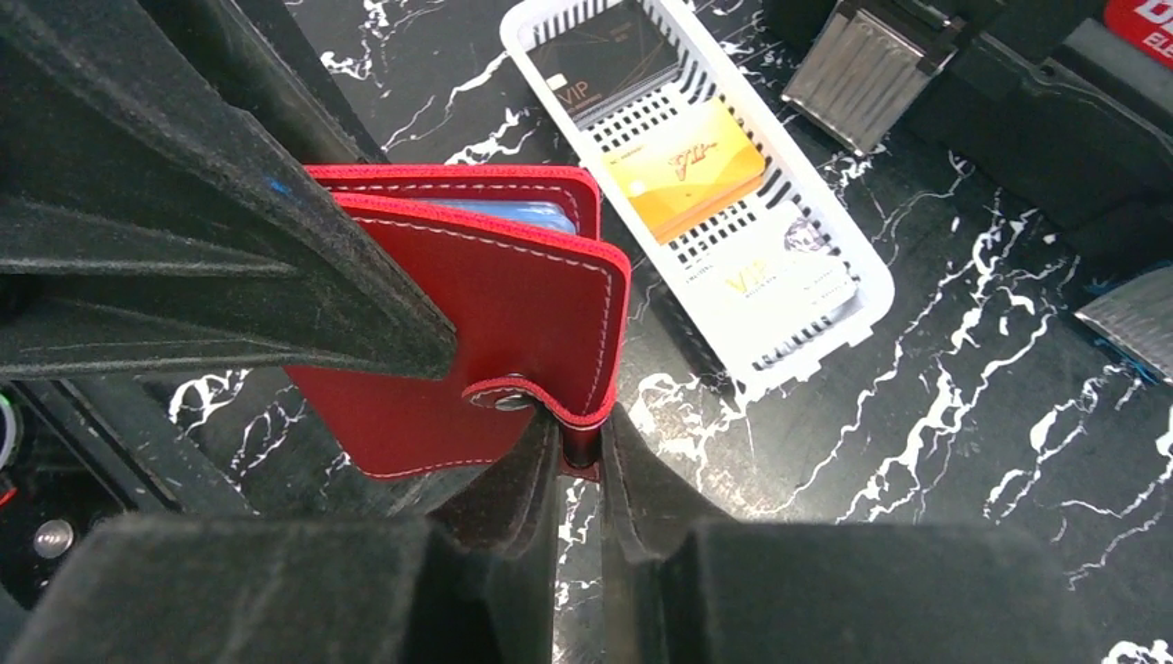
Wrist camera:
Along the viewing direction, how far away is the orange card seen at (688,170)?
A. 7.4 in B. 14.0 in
B

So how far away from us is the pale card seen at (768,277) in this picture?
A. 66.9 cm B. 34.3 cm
B

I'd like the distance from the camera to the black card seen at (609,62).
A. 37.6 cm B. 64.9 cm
A

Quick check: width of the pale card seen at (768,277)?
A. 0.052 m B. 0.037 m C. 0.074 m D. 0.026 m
C

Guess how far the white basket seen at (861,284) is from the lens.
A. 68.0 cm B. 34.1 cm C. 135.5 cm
B

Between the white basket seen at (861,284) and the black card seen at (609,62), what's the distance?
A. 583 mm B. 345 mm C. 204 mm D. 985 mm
C

